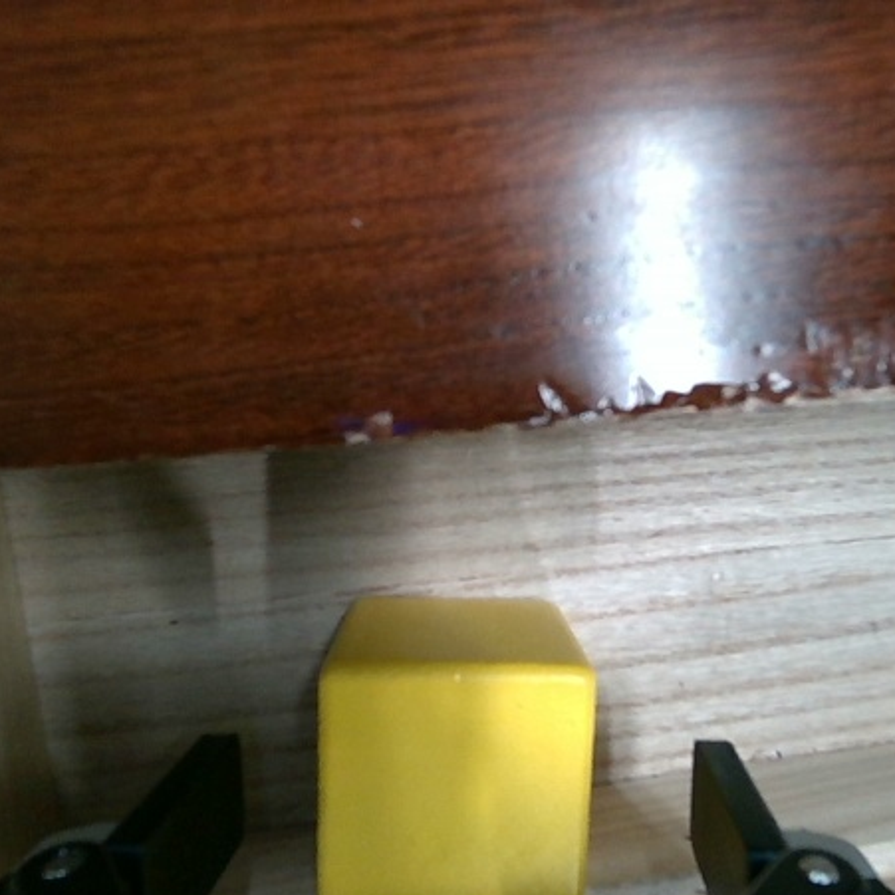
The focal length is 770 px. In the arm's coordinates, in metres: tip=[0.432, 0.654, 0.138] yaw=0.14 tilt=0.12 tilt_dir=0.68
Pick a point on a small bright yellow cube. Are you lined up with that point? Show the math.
Small bright yellow cube: pixel (455, 763)
Where the gripper would land: (474, 758)
Offset right in the image ≈ -0.004 m
Offset up in the image ≈ 0.012 m
Image right, in the arm's axes = (cos(yaw), sin(yaw)) = (cos(0.14), sin(0.14)) = (0.990, 0.140)
Image up, in the arm's axes = (-sin(yaw), cos(yaw)) = (-0.140, 0.990)
Move = offset right × image right + offset up × image up = -0.004 × (0.990, 0.140) + 0.012 × (-0.140, 0.990) = (-0.006, 0.011) m
Goal = tip + move = (0.432, 0.654) + (-0.006, 0.011) = (0.426, 0.665) m
Length of the move = √((-0.006)² + 0.011²) = 0.013 m
Lined up (within 0.02 m)? 0.013 < 0.02, so yes
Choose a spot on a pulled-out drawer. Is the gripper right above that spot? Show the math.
Pulled-out drawer: pixel (838, 598)
Where the gripper would land: (474, 758)
Offset right in the image ≈ 0.093 m
Offset up in the image ≈ 0.027 m
Image right, in the arm's axes = (cos(yaw), sin(yaw)) = (cos(0.14), sin(0.14)) = (0.990, 0.140)
Image up, in the arm's axes = (-sin(yaw), cos(yaw)) = (-0.140, 0.990)
Move = offset right × image right + offset up × image up = 0.093 × (0.990, 0.140) + 0.027 × (-0.140, 0.990) = (0.088, 0.040) m
Goal = tip + move = (0.432, 0.654) + (0.088, 0.040) = (0.520, 0.694) m
Length of the move = √(0.088² + 0.040²) = 0.097 m
Lined up (within 0.02 m)? 0.097 ≥ 0.02, so no
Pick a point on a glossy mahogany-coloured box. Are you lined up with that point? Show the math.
Glossy mahogany-coloured box: pixel (483, 199)
Where the gripper would land: (474, 758)
Offset right in the image ≈ 0.000 m
Offset up in the image ≈ 0.097 m
Image right, in the arm's axes = (cos(yaw), sin(yaw)) = (cos(0.14), sin(0.14)) = (0.990, 0.140)
Image up, in the arm's axes = (-sin(yaw), cos(yaw)) = (-0.140, 0.990)
Move = offset right × image right + offset up × image up = 0.000 × (0.990, 0.140) + 0.097 × (-0.140, 0.990) = (-0.014, 0.096) m
Goal = tip + move = (0.432, 0.654) + (-0.014, 0.096) = (0.418, 0.750) m
Length of the move = √((-0.014)² + 0.096²) = 0.097 m
Lined up (within 0.02 m)? 0.097 ≥ 0.02, so no
